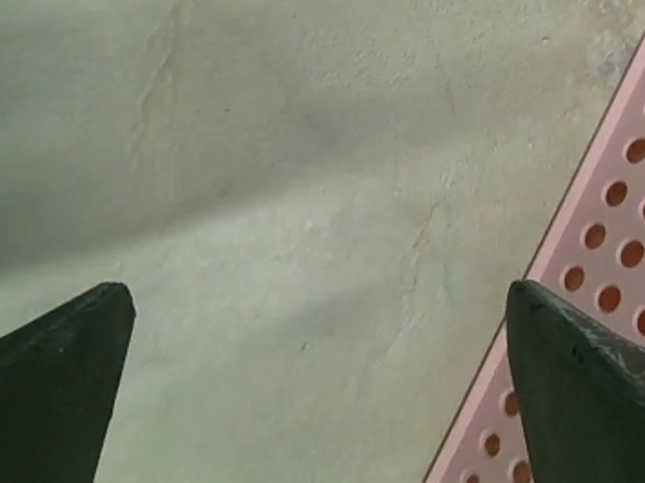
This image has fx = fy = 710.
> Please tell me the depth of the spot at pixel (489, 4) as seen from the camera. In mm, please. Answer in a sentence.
The camera depth at the spot at pixel (489, 4) is 196 millimeters.
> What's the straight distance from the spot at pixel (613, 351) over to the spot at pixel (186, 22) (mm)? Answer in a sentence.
The direct distance between the spot at pixel (613, 351) and the spot at pixel (186, 22) works out to 124 millimeters.
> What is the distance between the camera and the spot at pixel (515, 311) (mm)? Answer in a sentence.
From the viewpoint of this photo, the spot at pixel (515, 311) is 139 millimeters away.
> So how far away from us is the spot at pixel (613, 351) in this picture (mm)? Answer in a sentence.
The spot at pixel (613, 351) lies at roughly 101 millimeters from the camera.
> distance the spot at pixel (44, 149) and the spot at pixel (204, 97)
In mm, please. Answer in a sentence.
The vector from the spot at pixel (44, 149) to the spot at pixel (204, 97) has a length of 40 millimeters.
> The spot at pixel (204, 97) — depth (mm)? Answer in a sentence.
The estimated depth of the spot at pixel (204, 97) from the camera is 179 millimeters.
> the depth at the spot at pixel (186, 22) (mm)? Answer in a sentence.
The distance between the camera and the spot at pixel (186, 22) comes out to 171 millimeters.
